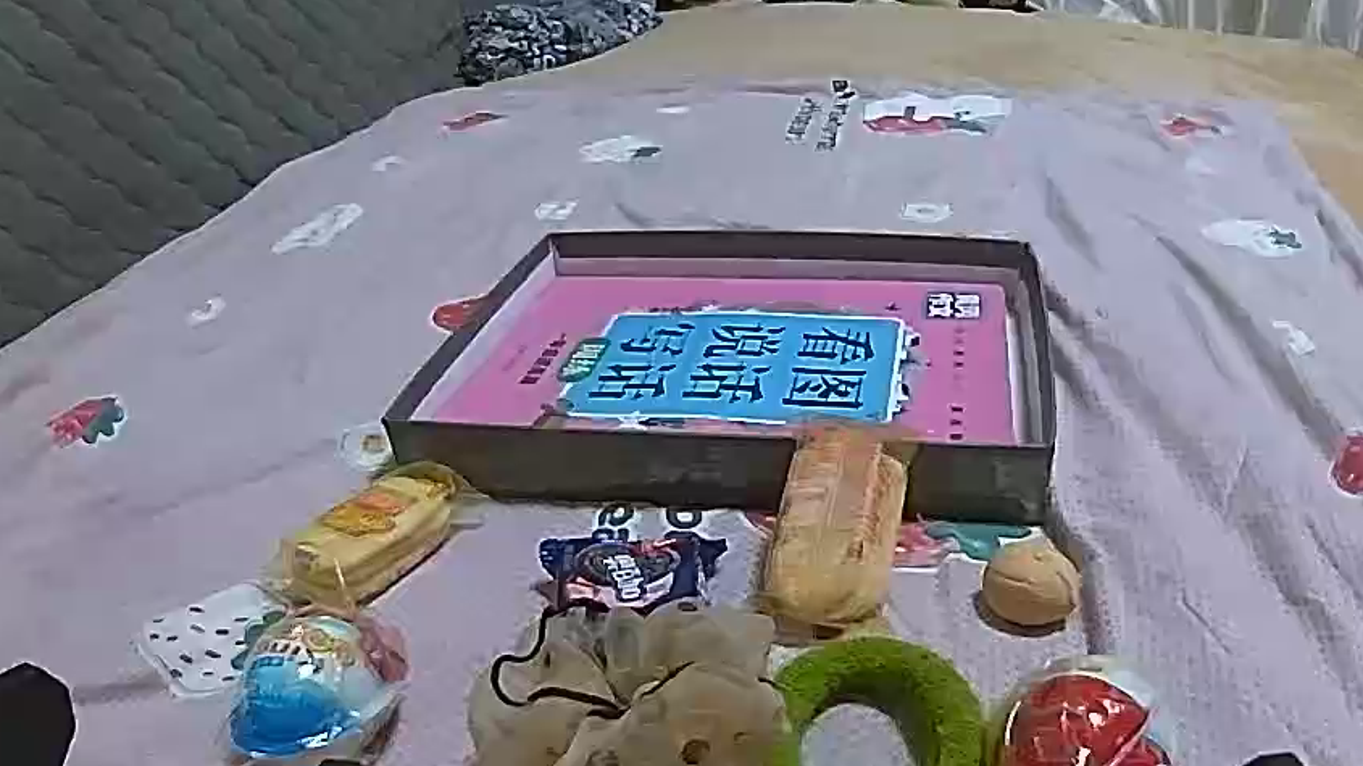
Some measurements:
Which vertical edge of the frame is not the closest one to the walnut, left or right?
left
If the image were spun a whole turn in its own plane, would the beige scrunchie lie to the right or left of the walnut?
left
In image coordinates where x increases rightward, what sign, positive or negative, does the horizontal displacement from the red wrapped ball to the beige scrunchie have?
negative
Suppose someone insists the red wrapped ball is not farther from the camera than the walnut. Are they wrong or right?
right
Suppose a laser rangefinder on the camera measures both. Which reflection returns sooner, the red wrapped ball or the walnut?
the red wrapped ball
